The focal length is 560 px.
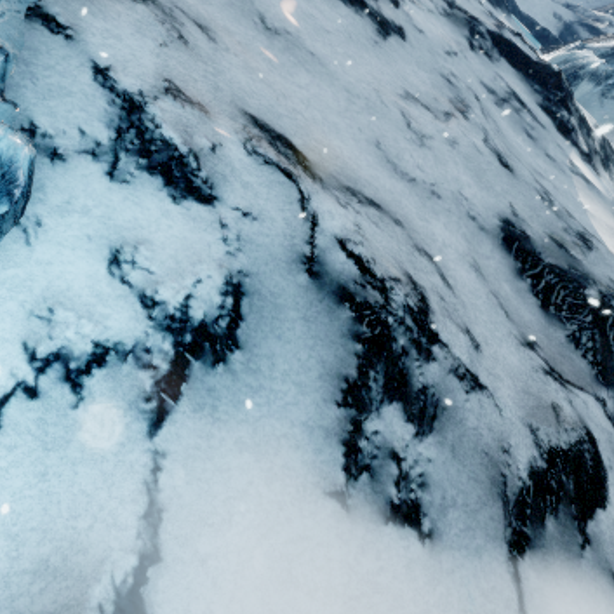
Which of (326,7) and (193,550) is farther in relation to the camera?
(326,7)

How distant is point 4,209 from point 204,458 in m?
2.00

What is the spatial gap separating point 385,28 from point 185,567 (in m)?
11.7

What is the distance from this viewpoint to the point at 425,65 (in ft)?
41.5

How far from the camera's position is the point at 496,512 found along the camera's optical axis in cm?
538

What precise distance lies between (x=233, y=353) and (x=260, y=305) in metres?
0.54

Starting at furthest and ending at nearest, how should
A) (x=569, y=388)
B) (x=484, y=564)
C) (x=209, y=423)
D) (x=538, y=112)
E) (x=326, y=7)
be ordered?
(x=538, y=112) > (x=326, y=7) > (x=569, y=388) > (x=484, y=564) > (x=209, y=423)

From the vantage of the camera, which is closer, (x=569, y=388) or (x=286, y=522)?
(x=286, y=522)

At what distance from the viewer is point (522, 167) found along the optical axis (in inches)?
478

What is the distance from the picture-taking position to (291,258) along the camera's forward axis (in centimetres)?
500

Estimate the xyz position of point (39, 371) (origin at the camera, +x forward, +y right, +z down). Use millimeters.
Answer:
(3063, -1523, 361)

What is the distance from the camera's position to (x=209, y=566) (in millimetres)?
3398

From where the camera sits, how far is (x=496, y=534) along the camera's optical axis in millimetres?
5288

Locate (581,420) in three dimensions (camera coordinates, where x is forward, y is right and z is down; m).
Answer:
(7.39, 3.33, 1.35)

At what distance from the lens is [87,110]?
13.5ft

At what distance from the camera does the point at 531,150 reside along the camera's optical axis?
15078mm

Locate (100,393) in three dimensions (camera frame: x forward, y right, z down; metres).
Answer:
(3.27, -1.24, 0.51)

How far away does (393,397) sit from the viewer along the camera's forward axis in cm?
507

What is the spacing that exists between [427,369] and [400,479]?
1174 millimetres

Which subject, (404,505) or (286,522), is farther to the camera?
(404,505)

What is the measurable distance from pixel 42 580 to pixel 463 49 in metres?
16.9

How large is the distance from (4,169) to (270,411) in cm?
247

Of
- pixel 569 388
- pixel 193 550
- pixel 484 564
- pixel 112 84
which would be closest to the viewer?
pixel 193 550
